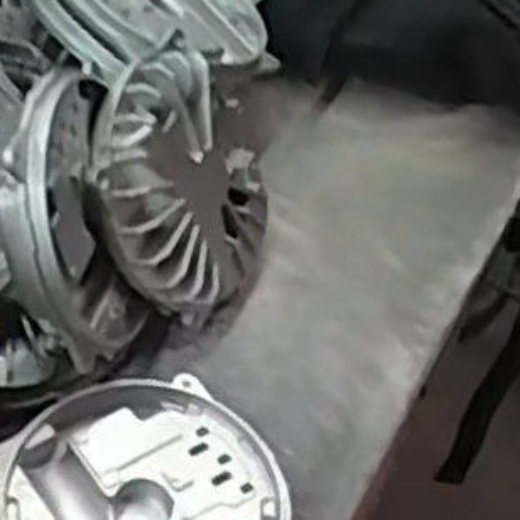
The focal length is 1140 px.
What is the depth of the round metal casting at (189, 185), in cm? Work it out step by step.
Edges: (132, 62), (211, 313)
Physical size: about 11.4 cm
Size in pixels = sqrt((211 - 132)^2 + (313 - 62)^2) = 263 px
Distance = focal length * physical size / size in pixels = 1140 * 11.4 / 263 = 49.4 cm
